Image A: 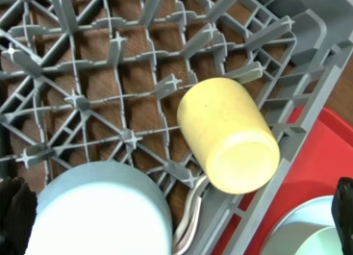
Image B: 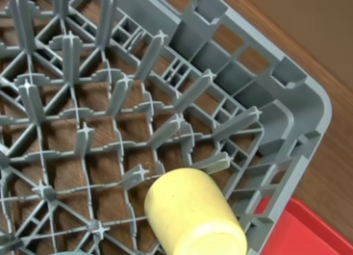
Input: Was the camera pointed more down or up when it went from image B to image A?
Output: Down.
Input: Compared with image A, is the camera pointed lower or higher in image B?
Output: Higher.
